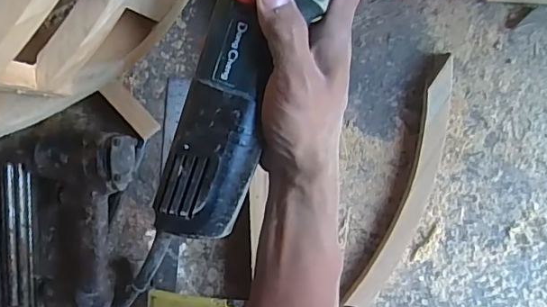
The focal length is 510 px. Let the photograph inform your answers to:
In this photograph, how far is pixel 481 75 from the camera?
53.6 centimetres

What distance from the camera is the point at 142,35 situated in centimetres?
40.4

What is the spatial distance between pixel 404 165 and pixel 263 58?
27.4cm

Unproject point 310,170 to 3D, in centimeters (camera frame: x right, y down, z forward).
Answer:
(2.3, 1.1, 32.8)

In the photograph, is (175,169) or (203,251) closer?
(175,169)

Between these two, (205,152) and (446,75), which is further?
(446,75)

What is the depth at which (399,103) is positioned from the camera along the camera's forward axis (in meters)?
0.544

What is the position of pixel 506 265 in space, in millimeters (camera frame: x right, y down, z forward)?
(241, 116, 542)

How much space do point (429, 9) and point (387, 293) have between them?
299 mm

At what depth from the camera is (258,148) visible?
1.109 feet

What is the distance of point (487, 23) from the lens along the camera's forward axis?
21.06 inches

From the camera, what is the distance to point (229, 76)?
32.3 cm

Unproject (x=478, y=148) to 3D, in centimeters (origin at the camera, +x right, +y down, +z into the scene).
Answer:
(20.8, -0.5, 53.9)

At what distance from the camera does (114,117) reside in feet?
1.816

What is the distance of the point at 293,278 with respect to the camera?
330mm

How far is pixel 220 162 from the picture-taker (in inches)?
12.92

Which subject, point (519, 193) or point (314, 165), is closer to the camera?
point (314, 165)

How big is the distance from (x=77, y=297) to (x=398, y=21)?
1.445 feet

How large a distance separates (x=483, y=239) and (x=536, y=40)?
0.205 metres

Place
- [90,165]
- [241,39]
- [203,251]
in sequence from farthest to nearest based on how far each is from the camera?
[203,251] > [90,165] > [241,39]

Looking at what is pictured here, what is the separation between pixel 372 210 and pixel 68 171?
32.3 cm

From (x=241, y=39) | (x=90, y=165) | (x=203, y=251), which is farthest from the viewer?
(x=203, y=251)

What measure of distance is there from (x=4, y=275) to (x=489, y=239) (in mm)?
534
